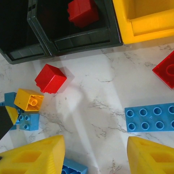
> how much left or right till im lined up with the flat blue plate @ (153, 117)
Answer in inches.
Right by 2.7 inches
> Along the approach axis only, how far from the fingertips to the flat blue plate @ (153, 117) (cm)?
Roughly 7.1 centimetres
